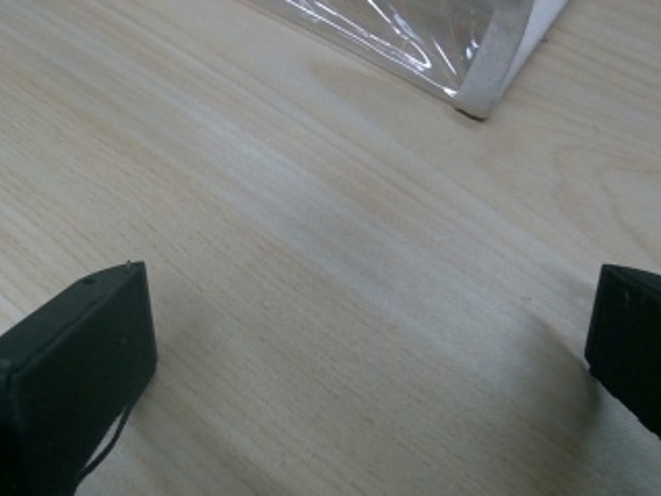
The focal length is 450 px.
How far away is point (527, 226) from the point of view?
114 mm

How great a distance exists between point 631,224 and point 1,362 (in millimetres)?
134

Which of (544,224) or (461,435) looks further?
(544,224)

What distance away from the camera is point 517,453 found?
0.297 ft

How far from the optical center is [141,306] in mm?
78

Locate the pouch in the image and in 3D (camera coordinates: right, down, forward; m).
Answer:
(482,71), at (0.042, -0.049, 0.123)

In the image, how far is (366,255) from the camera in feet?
0.360

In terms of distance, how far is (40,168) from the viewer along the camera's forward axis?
0.119 metres

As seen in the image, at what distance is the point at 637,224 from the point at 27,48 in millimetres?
185

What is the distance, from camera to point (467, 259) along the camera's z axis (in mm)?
110

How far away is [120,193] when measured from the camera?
11.6 centimetres

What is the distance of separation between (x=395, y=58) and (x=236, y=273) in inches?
3.36

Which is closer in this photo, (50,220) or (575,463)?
(575,463)

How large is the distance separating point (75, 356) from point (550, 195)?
0.372 ft

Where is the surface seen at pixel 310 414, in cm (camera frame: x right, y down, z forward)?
(-0.4, 3.4, 9.3)

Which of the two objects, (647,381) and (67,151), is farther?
(67,151)

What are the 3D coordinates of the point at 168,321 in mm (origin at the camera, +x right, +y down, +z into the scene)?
(-37, 17, 101)

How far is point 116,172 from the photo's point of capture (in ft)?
0.390
